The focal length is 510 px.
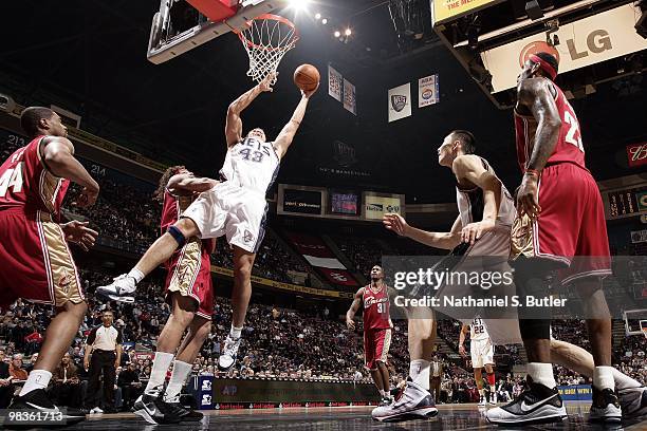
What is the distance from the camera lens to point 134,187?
75.5 feet

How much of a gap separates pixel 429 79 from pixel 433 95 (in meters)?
0.72

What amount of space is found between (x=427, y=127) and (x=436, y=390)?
14.1m

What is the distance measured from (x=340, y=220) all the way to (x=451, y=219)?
6.68 metres

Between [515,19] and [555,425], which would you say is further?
[515,19]

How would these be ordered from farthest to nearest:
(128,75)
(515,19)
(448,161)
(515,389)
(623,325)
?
(623,325) → (128,75) → (515,389) → (515,19) → (448,161)

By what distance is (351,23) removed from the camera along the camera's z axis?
16.4 metres

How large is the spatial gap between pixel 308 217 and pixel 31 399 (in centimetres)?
2399

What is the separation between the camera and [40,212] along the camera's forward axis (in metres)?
2.96

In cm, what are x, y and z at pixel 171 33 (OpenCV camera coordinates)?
(-188, -226, 634)

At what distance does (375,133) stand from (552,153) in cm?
2241

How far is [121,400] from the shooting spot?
8.65 meters

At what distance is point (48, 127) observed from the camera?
10.7ft

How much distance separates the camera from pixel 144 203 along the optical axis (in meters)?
22.5

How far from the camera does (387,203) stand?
89.8 feet

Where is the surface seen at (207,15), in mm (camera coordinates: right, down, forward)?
(-1313, -2273, 5805)

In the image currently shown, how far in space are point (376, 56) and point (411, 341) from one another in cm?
1659

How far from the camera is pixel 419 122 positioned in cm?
2362

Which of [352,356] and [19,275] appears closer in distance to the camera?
[19,275]

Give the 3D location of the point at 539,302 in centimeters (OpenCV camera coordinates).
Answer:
(110, 44, 260)

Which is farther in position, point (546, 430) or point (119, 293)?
point (119, 293)

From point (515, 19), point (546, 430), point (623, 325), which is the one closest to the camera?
point (546, 430)

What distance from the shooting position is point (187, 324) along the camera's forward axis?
12.3 feet
